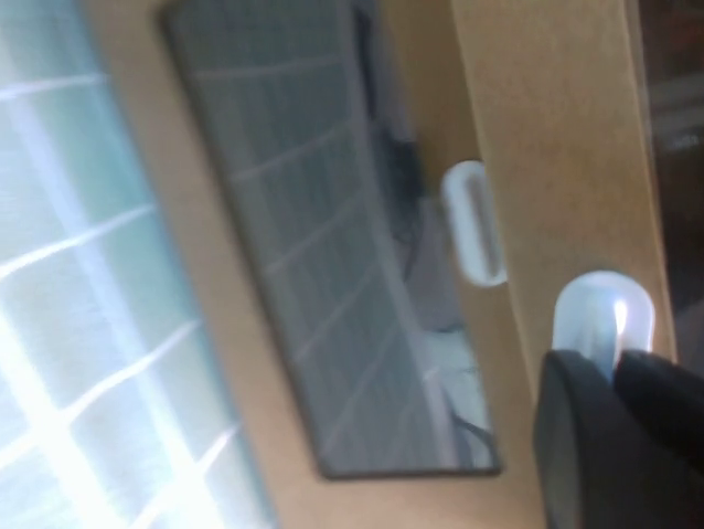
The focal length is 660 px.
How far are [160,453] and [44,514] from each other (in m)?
0.049

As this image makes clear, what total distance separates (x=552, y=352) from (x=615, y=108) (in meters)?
0.042

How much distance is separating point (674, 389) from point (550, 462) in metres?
0.024

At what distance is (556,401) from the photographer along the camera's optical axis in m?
0.104

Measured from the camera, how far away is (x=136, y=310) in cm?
24.7

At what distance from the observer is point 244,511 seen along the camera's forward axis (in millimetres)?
281

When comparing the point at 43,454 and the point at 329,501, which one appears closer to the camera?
the point at 43,454

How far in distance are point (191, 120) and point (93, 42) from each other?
0.163ft

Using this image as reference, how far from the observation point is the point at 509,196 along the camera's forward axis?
126 millimetres

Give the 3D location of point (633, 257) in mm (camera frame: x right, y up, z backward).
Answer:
(49, 1, -118)

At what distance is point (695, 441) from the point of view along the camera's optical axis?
3.54 inches

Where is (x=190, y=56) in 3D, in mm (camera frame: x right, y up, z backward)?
(-55, 70, -227)

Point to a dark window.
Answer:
(309,253)

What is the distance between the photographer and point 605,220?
119 millimetres

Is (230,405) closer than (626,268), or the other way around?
(626,268)

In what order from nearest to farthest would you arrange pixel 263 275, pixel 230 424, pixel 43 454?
1. pixel 43 454
2. pixel 263 275
3. pixel 230 424

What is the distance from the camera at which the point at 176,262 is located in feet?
0.877

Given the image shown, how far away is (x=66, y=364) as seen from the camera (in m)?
0.218
